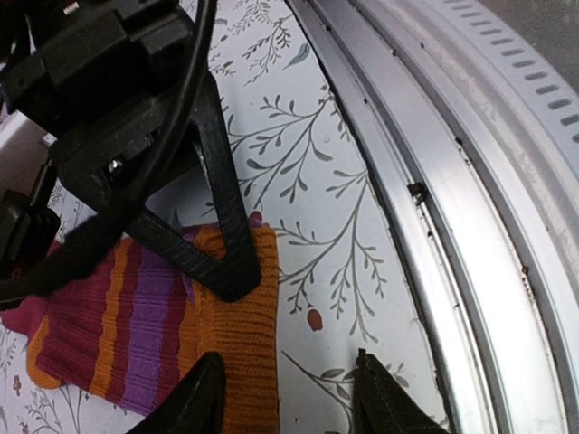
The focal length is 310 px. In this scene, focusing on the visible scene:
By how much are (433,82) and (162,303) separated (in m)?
0.168

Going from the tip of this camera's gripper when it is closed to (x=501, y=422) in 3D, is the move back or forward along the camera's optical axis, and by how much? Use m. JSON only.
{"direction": "back", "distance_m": 0.022}

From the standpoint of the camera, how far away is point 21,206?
91mm

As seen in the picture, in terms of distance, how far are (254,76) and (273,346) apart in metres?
0.158

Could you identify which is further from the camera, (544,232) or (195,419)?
(544,232)

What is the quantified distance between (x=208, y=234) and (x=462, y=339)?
0.099 meters

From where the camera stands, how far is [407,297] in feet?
0.338

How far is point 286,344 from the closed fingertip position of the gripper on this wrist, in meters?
0.016

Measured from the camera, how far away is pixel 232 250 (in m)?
0.105

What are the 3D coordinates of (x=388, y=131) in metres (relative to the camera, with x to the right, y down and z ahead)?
(0.048, -0.038, 0.136)

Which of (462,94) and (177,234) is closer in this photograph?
(177,234)

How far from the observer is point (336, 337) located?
0.345 feet

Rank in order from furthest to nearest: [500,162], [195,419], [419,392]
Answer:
[500,162]
[419,392]
[195,419]

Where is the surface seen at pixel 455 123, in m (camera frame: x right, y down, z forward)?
(0.079, -0.042, 0.125)

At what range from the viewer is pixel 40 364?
4.63 inches

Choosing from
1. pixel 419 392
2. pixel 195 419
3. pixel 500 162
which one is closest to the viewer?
pixel 195 419

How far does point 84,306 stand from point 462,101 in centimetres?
21.8

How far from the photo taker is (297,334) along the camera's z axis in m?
0.110

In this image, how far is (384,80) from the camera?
149 mm

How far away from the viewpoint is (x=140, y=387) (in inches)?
4.19

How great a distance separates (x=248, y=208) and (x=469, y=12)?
19.3 centimetres

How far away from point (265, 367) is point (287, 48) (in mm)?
187

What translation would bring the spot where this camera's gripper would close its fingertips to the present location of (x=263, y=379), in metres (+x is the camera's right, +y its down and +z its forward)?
(-0.008, 0.007, 0.004)

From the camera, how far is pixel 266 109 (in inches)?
6.54

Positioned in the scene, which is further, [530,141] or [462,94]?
[462,94]

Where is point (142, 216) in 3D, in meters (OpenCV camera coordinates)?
(-0.049, 0.001, 0.097)

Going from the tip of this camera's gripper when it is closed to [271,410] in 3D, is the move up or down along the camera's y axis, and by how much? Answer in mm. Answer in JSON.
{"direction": "down", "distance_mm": 19}
